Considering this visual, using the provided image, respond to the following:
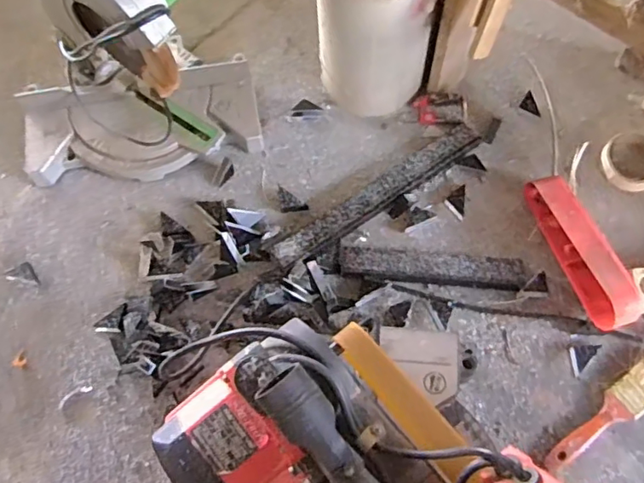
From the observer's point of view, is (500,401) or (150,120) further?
(150,120)

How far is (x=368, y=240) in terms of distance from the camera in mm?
817

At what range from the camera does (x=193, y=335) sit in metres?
0.762

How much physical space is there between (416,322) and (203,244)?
13.07 inches

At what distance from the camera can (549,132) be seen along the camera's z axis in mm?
888

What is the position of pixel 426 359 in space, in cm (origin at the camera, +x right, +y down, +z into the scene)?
(13.0, 14.8, 68.1)

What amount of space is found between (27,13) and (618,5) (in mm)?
992

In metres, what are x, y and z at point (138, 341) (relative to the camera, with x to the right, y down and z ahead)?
(-0.254, 0.138, 0.753)

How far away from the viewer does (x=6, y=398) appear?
738 mm

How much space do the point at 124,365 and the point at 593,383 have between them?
0.631m

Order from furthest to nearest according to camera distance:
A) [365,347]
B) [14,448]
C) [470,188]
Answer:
1. [470,188]
2. [14,448]
3. [365,347]

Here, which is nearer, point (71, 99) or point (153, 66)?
point (153, 66)

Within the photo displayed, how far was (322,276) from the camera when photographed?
2.516 feet

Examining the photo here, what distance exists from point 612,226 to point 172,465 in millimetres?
692

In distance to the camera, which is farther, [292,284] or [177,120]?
[177,120]

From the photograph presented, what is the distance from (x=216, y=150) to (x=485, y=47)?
0.413 m

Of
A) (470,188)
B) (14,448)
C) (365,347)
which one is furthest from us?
(470,188)

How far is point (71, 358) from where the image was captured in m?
0.765

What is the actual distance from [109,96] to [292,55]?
31.6 centimetres

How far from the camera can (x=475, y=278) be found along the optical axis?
2.534 feet

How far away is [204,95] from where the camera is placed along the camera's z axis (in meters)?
0.894

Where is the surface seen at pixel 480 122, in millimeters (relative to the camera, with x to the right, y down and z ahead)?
(250, -187, 894)

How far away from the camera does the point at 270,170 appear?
88.4 cm
